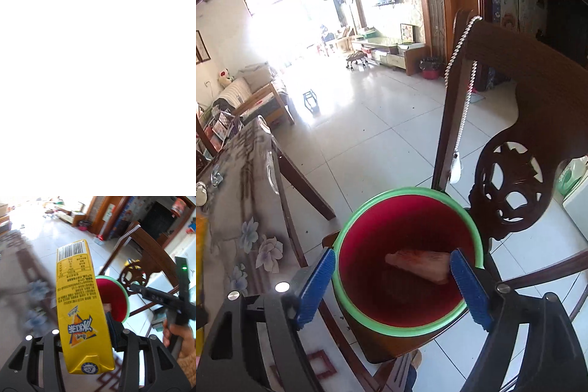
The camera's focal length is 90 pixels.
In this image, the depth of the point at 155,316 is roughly 146.7 cm.
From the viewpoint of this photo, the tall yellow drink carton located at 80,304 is 7.9 cm away.
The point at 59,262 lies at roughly 9.8 cm from the camera.
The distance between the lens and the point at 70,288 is 8.5 cm.
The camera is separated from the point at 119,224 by 180.3 cm.
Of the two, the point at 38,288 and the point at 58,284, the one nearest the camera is the point at 58,284.
